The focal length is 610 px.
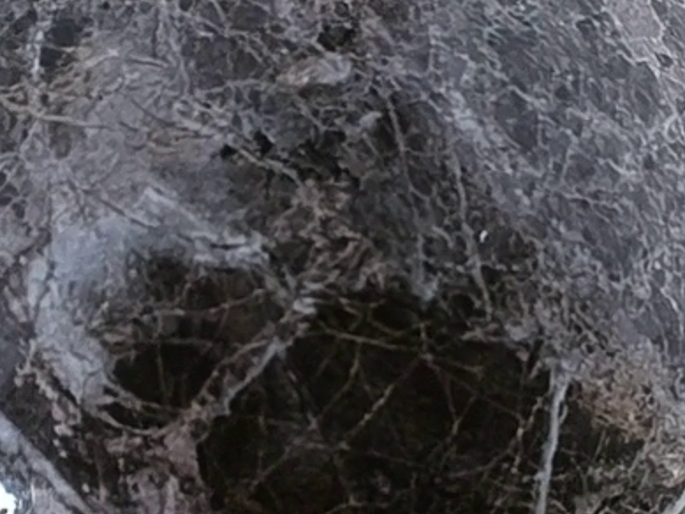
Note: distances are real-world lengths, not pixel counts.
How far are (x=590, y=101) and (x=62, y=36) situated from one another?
0.332ft

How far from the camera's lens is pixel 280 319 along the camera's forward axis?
0.097m

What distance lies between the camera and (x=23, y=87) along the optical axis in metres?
0.093

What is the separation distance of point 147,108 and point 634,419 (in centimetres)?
10.8

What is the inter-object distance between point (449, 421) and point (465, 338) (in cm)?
1.5

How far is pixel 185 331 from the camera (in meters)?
0.094

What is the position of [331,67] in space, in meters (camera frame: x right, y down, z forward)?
(-0.002, -0.033, 0.103)

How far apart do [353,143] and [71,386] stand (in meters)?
0.062

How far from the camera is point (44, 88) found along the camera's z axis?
94 mm

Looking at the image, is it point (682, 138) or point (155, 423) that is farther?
point (682, 138)

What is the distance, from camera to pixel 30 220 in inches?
3.59

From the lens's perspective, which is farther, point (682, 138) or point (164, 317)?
point (682, 138)

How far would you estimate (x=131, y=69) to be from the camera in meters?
0.097

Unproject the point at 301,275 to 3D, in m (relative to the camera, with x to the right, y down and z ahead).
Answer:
(-0.007, 0.003, 0.099)

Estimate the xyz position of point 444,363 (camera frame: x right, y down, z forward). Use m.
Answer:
(0.017, 0.018, 0.101)

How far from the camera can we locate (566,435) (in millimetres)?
104

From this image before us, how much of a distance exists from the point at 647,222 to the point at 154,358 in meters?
0.097

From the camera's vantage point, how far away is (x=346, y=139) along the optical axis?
0.335 ft

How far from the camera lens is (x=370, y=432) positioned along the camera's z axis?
9.8 cm
